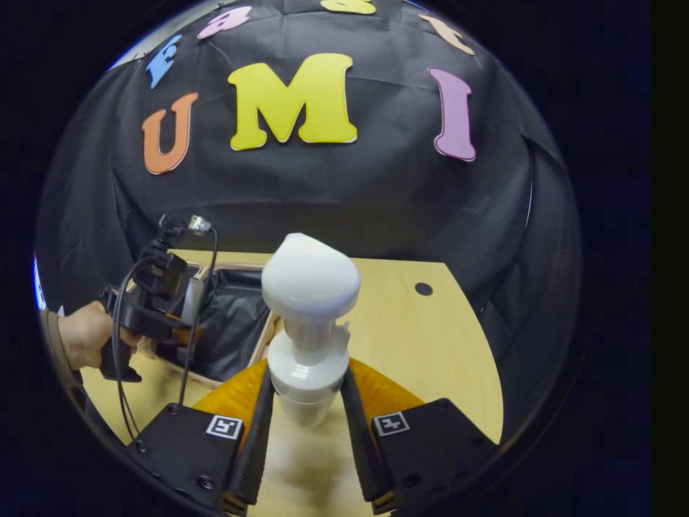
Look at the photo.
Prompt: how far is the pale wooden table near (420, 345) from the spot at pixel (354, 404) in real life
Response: About 16.3 in.

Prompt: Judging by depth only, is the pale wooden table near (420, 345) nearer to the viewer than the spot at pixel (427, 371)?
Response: No.

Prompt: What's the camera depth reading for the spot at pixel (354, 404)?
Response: About 3.4 in.

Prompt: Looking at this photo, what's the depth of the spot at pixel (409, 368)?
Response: About 15.4 in.

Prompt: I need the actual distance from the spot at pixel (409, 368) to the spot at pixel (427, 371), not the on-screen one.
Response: About 1.5 in.

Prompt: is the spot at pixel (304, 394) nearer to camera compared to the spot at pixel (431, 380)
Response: Yes.

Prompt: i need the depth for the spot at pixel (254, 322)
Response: About 17.2 in.

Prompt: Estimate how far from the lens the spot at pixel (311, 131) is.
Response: About 22.5 in.

